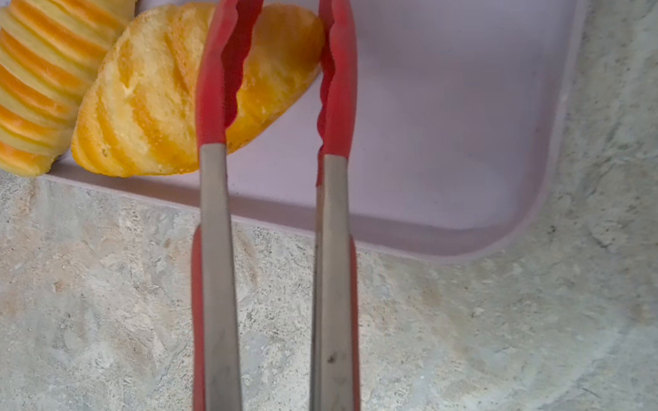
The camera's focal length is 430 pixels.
The scored loaf near (154, 97) lies at roughly 16.3 centimetres from the camera.
The camera is separated from the spot at pixel (49, 132) by 21.9 centimetres.
The spot at pixel (382, 181) is at a depth of 18.0 centimetres.
The distance from the camera to the spot at pixel (582, 139) is 16.0 centimetres.
In the real scene, the spot at pixel (331, 150) and the scored loaf near (154, 97) are separated by 8.4 centimetres, point to point.
The distance from the camera to the spot at pixel (75, 401) is 24.5 centimetres.
